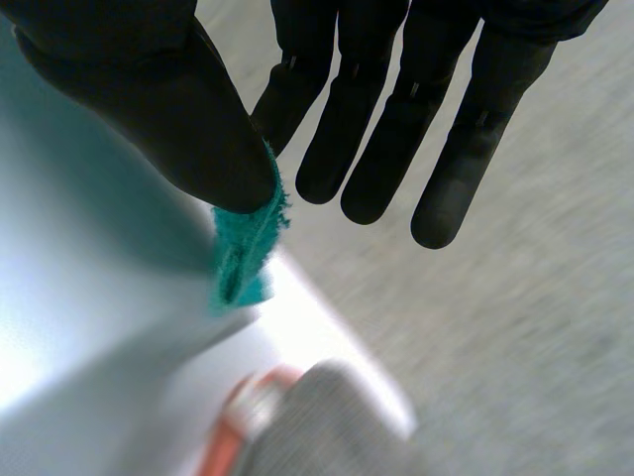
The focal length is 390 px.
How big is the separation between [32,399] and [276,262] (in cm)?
36.7

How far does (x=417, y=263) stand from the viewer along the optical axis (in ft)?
1.871

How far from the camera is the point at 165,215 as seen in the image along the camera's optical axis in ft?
1.380

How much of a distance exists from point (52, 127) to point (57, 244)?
0.147 metres

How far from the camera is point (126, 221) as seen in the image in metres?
0.370

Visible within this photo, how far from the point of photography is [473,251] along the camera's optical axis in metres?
0.547

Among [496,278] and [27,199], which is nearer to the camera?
[27,199]

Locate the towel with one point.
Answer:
(243, 249)

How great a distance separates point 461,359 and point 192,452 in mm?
440

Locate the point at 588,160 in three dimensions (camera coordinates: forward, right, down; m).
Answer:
(0.489, 0.348, -0.094)

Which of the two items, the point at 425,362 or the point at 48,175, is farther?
the point at 425,362

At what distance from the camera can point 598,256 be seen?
1.663 ft

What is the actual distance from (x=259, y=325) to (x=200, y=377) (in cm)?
11.5

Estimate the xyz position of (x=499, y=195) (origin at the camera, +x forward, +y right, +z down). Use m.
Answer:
(0.524, 0.251, -0.052)

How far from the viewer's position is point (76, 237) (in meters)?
0.318

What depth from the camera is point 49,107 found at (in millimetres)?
391

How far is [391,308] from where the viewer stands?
0.594m

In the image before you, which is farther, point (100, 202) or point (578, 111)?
point (578, 111)
